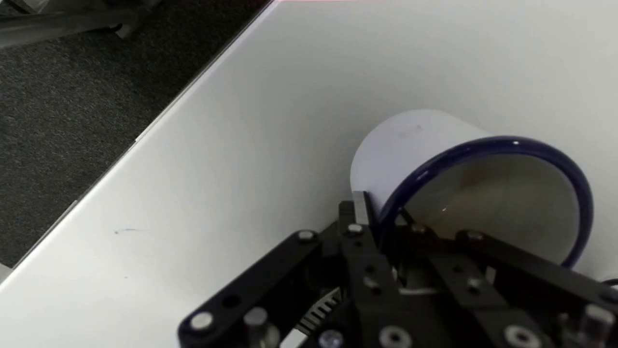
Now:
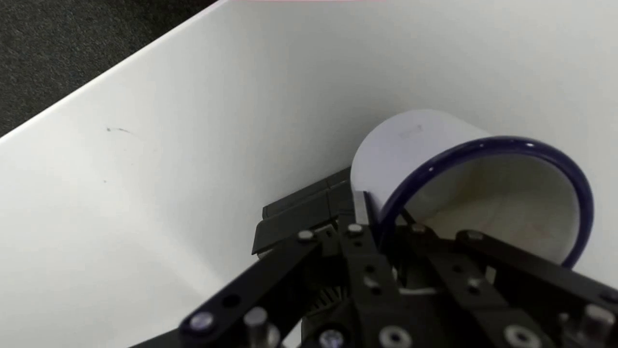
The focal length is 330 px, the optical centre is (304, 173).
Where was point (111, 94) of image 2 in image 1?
[110, 202]
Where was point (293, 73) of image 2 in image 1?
[276, 138]
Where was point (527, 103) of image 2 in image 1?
[515, 104]
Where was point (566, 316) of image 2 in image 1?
on the gripper
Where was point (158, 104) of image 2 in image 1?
[156, 198]
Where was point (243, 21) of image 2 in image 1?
[214, 105]
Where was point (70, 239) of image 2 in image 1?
[109, 334]
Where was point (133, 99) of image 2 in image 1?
[131, 201]
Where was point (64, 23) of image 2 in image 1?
[50, 99]
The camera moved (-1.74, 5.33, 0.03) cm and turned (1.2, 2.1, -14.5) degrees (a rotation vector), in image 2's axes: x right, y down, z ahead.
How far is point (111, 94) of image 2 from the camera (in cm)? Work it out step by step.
Match in image 1: (110, 202)
Lens distortion: small
Corrected for the turn = (110, 202) rotated by (-1.2, -2.1, 14.5) degrees = (91, 157)
Disparity in y = 157 − 94 = 63 px
Pixels from centre = 157 − 173 = -16 px
Depth = (focal length × move down − pixels from centre × move ahead) / disparity = (330 × 5.33 − (-16) × 0.03) / 63 = (1758.9 − (-0.48)) / 63 = 1759.38 / 63 = 27.9 cm
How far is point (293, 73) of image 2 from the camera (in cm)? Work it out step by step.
Match in image 1: (276, 138)
Lens distortion: small
Corrected for the turn = (276, 138) rotated by (-1.2, -2.1, 14.5) degrees = (273, 137)
Disparity in y = 137 − 73 = 64 px
Pixels from centre = 137 − 173 = -36 px
Depth = (focal length × move down − pixels from centre × move ahead) / disparity = (330 × 5.33 − (-36) × 0.03) / 64 = (1758.9 − (-1.08)) / 64 = 1759.98 / 64 = 27.5 cm
